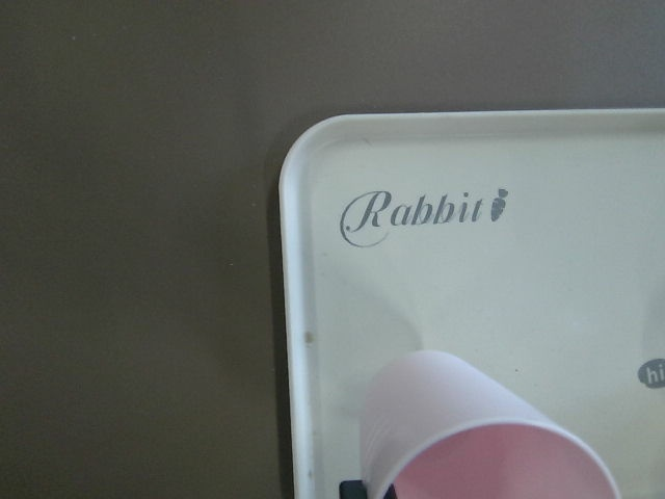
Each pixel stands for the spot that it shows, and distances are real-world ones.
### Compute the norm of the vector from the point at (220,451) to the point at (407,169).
approx 6.6 in

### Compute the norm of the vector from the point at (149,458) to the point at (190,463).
approx 0.8 in

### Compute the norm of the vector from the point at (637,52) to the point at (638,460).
approx 8.7 in

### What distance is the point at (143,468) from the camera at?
Looks like 9.1 in.

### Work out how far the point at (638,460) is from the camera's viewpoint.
Estimated at 10.3 in.

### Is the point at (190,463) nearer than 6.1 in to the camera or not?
no

